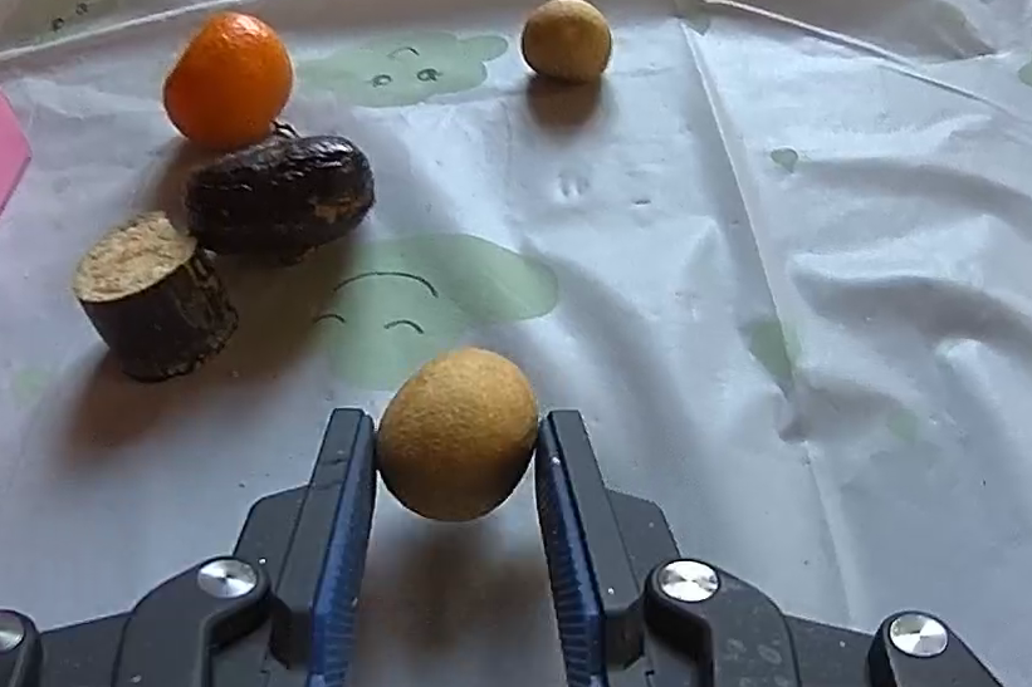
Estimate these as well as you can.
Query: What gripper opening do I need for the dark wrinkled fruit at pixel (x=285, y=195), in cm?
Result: 2.7 cm.
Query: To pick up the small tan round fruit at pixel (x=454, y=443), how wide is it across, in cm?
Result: 2.3 cm.
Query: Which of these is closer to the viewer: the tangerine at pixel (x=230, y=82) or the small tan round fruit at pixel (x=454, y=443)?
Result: The small tan round fruit.
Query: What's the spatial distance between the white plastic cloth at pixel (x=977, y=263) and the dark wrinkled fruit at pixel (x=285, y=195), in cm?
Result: 15.7 cm.
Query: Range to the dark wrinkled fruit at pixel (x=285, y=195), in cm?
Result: 16.3 cm.
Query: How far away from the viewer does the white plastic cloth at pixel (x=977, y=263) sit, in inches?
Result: 5.8 in.
